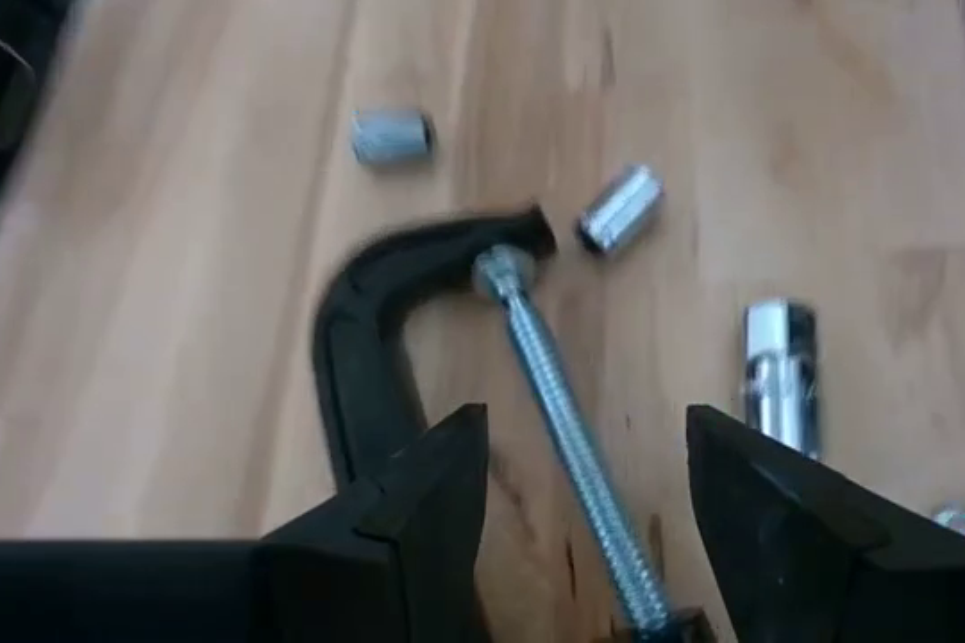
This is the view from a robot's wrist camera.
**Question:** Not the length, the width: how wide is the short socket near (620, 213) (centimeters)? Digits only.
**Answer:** 1.6

